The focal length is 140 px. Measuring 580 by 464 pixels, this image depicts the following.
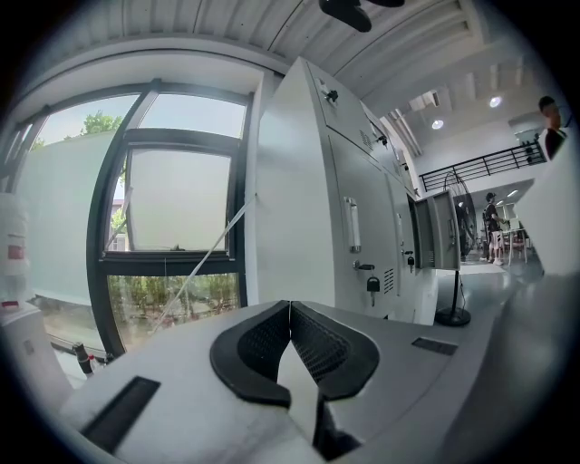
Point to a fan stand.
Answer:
[451,315]

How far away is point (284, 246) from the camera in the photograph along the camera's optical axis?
359mm

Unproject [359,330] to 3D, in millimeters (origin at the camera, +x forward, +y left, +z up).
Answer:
(58, -36, -52)

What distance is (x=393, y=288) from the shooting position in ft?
1.110

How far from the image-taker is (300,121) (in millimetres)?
297

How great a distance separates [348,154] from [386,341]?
0.352 meters

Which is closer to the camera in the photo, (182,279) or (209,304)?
(182,279)

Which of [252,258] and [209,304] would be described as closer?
[252,258]

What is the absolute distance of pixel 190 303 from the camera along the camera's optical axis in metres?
0.898

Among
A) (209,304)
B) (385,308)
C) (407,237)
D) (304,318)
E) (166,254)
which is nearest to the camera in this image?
(304,318)

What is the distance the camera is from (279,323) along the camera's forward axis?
0.089 m

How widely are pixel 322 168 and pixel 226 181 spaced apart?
931 mm

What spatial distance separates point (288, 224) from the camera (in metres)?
0.340

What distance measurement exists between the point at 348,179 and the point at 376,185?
149 mm

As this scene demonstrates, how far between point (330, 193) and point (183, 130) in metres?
1.145

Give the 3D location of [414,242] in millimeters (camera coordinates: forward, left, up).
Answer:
(712, -812, -68)

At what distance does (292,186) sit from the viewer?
1.071ft

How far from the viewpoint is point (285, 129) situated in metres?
0.368
